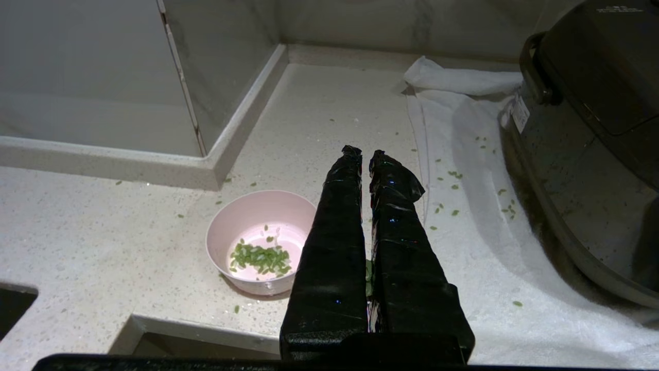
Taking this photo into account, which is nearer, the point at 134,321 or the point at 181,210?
the point at 134,321

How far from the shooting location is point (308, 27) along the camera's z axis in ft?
2.292

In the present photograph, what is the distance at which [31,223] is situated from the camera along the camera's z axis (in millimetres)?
396

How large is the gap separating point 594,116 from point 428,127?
0.274 metres

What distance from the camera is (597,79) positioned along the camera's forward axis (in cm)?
30.9

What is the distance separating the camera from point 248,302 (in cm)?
33.5

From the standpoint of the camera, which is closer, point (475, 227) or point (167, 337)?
point (167, 337)

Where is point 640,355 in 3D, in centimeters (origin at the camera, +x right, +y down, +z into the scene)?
(27.7, 14.8, 30.1)

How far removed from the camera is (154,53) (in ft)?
1.106

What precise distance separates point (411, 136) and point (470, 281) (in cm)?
26.6

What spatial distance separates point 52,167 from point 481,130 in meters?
0.638

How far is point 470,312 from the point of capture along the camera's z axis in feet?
1.074

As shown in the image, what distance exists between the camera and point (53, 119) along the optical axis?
16.38 inches

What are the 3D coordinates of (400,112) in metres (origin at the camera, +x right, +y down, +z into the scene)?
(0.126, -0.140, 0.598)

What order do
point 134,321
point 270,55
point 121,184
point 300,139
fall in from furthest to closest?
1. point 270,55
2. point 300,139
3. point 121,184
4. point 134,321

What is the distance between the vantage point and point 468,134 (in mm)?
543

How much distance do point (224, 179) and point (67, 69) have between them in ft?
0.675

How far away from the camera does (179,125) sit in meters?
0.395

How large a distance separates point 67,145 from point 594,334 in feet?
2.095

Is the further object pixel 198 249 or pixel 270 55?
pixel 270 55

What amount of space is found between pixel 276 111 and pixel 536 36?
1.328ft

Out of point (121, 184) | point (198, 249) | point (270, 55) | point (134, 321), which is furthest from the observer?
point (270, 55)

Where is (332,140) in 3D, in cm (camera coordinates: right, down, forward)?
(0.3, -7.8, 53.3)
